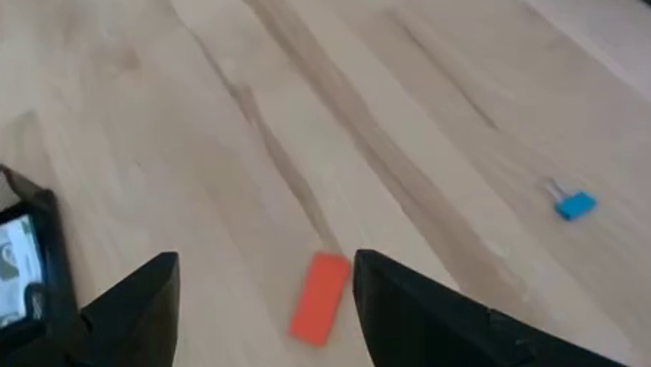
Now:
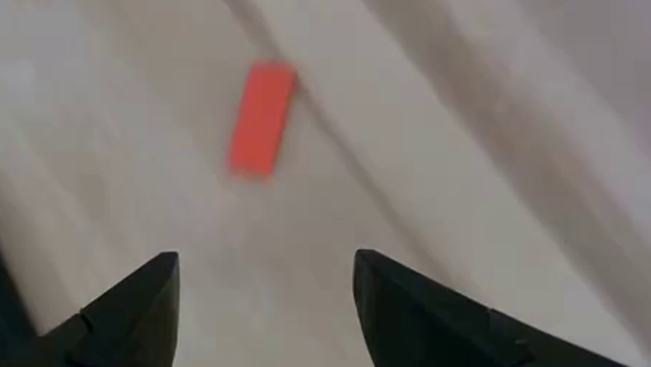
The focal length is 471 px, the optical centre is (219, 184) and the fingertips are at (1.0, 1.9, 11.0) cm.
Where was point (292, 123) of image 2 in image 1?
[345, 304]
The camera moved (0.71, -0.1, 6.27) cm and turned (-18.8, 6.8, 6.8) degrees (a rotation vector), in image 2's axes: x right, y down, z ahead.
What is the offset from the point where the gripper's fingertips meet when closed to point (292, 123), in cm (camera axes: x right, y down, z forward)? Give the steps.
In image 1: (345, 304)
Lens distortion: small, but the shift is too small to rely on once the turn is undone
Depth by eye ~ 20.8 cm
Right of the camera = (x - centre x) * depth / focal length = (292 - 219) * 20.8 / 471 = 3.2 cm
Down from the camera = (y - centre y) * depth / focal length = (123 - 184) * 20.8 / 471 = -2.7 cm
From the fingertips = (right, down, depth) - fingertips = (3.2, -2.7, 20.8) - (1.0, 1.9, 11.0) = (2.2, -4.6, 9.8) cm
Between the fingers? no
